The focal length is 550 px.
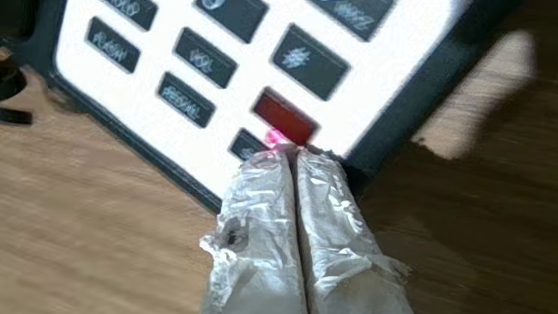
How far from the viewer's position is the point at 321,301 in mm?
90

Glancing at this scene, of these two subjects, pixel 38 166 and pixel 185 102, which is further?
pixel 38 166

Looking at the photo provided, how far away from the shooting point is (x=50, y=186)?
0.201 m

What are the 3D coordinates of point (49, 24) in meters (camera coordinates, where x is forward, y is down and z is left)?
(0.135, -0.033, 0.057)

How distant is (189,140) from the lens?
0.437ft

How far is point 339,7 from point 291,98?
0.022m

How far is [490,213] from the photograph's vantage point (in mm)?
146

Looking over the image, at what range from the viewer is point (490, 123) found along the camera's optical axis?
0.139 m

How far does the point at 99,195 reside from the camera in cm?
19.4

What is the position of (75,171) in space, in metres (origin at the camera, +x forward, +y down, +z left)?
(0.194, 0.005, 0.074)

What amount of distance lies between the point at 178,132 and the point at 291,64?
0.035 m

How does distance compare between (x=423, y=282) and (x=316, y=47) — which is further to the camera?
(x=423, y=282)

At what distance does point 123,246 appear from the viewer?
0.651 ft

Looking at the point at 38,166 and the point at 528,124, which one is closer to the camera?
the point at 528,124

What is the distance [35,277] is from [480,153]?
178 mm

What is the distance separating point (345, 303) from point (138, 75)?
7.4 centimetres

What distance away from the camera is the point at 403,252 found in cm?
15.9
